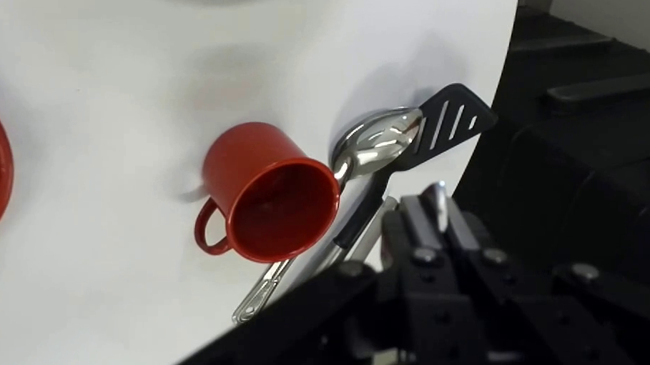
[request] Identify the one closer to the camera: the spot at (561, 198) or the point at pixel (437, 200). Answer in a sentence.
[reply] Between the spot at (561, 198) and the point at pixel (437, 200), the lens is nearest to the point at pixel (437, 200).
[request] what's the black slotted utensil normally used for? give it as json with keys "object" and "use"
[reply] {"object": "slotted spatula", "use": "flipping and lifting food while cooking"}
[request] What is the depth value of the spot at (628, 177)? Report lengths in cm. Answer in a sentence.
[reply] In this image, the depth of the spot at (628, 177) is roughly 62.2cm.
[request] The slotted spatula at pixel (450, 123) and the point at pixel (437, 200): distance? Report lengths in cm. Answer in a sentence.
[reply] Taking depth into account, the slotted spatula at pixel (450, 123) and the point at pixel (437, 200) are 30.4cm apart.
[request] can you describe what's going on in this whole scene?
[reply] a red mug sits on a white surface next to some kitchen utensils, including a shiny metal spoon and a black spatula. part of another red object shows at the left edge, and a dark gripper reaches in from the bottom right. the area beyond the white surface on the right is mostly black.
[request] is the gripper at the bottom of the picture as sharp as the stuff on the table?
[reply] no, the gripper looks blurrier and darker than the things on the table.
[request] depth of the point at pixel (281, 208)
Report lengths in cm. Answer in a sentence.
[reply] The depth at the point at pixel (281, 208) is 41.4cm.
